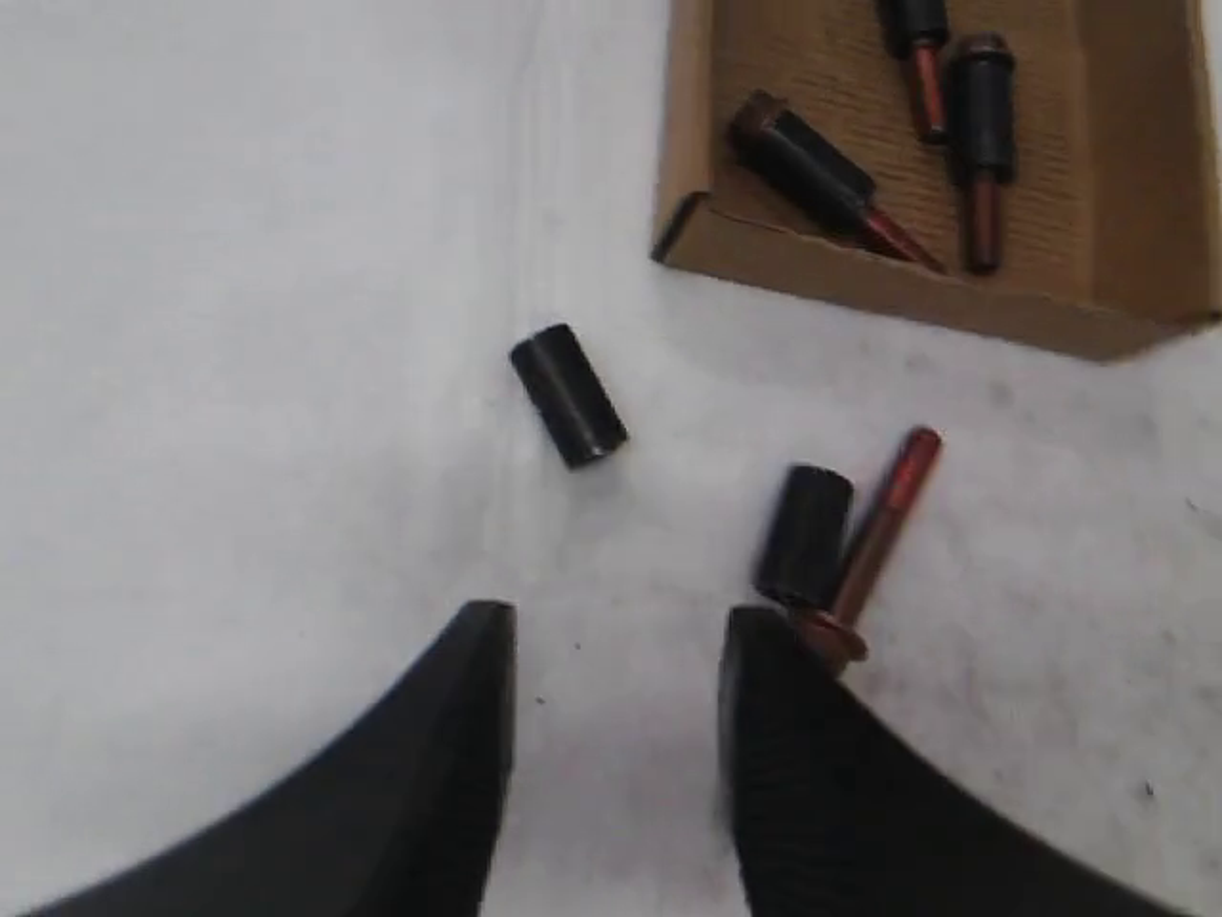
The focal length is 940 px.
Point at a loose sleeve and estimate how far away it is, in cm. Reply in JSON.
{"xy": [568, 396], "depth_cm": 23.6}
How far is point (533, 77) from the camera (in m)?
0.275
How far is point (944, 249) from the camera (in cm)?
29.2
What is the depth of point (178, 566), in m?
0.217
